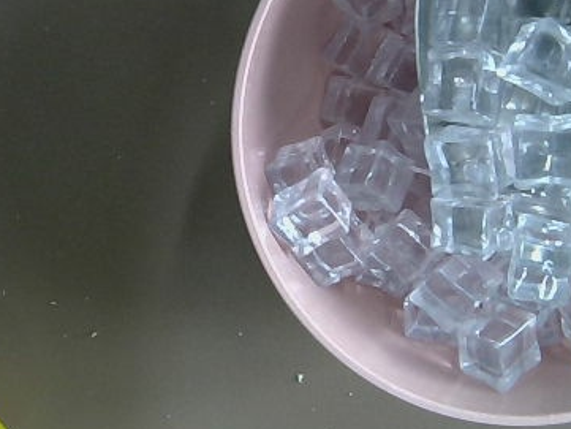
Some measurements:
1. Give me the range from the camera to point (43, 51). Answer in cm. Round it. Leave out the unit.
33
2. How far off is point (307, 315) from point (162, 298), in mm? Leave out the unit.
115
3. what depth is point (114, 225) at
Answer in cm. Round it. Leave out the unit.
34
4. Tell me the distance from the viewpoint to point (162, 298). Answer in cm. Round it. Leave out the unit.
34
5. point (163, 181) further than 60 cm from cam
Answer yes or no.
No.
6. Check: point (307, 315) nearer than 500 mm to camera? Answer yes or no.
Yes.
